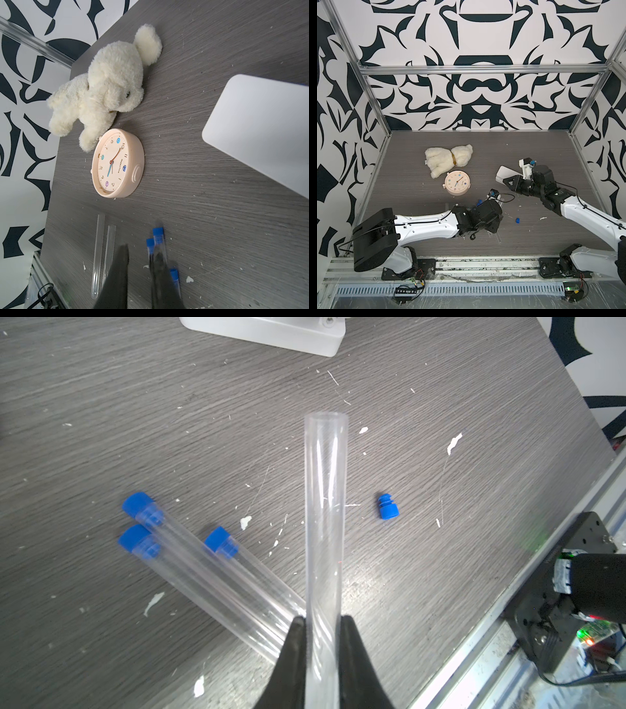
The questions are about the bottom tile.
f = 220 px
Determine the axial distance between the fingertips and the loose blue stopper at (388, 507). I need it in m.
0.114 m

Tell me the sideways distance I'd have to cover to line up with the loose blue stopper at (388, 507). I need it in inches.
Right by 2.6 in

